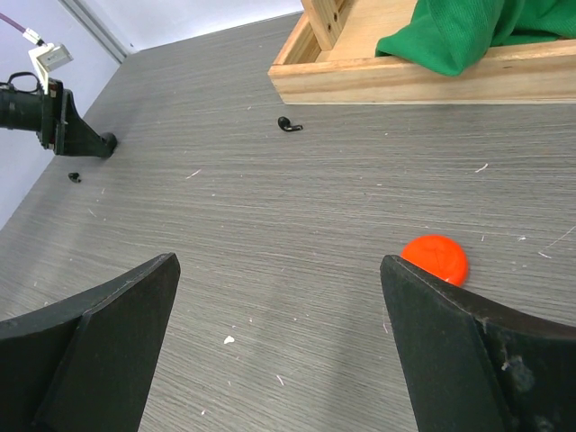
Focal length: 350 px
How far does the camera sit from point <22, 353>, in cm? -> 6.2 centimeters.
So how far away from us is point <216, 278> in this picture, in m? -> 0.369 meters.
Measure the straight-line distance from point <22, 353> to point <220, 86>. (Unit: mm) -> 556 millimeters.
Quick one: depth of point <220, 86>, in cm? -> 56.3 centimeters.
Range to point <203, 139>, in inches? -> 20.0 inches.
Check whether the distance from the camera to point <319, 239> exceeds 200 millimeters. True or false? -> True.
